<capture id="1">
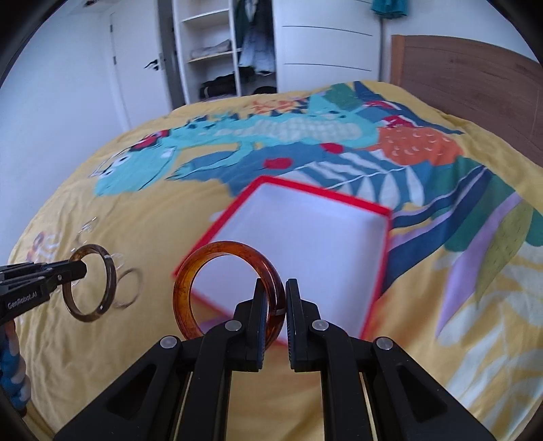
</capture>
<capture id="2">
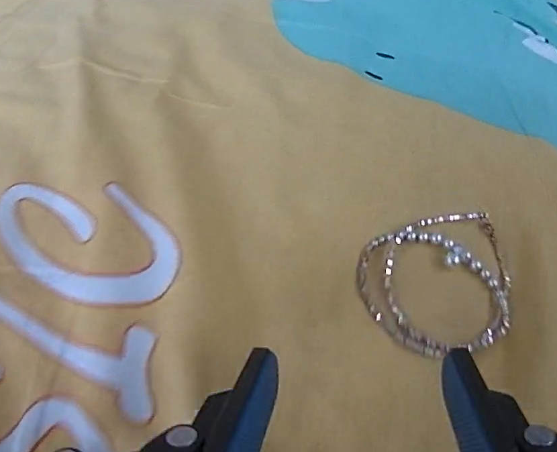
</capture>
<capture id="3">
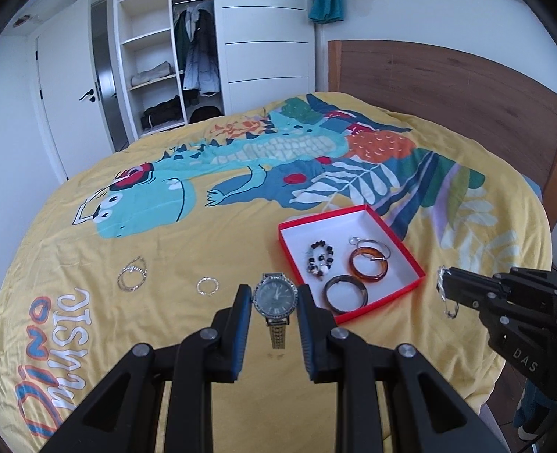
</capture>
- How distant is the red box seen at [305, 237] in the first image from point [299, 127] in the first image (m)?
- I get 0.418 meters.
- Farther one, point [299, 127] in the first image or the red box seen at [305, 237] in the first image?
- I think point [299, 127] in the first image.
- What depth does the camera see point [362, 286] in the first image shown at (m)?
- 0.217 meters from the camera.
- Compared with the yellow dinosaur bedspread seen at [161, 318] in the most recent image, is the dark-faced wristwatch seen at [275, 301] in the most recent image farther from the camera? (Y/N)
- N.
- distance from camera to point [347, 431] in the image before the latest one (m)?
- Around 0.139 meters.
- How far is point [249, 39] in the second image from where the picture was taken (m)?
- Maybe 0.278 meters.
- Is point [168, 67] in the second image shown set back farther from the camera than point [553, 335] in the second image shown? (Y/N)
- Y.
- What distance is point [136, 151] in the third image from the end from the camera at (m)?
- Somewhere near 0.598 meters.
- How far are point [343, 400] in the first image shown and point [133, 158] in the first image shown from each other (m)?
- Around 0.768 meters, point to point.
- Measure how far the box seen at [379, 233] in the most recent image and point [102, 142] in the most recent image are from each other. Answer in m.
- Around 1.982 meters.
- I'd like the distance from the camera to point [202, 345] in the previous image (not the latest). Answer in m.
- Somewhere near 0.155 meters.
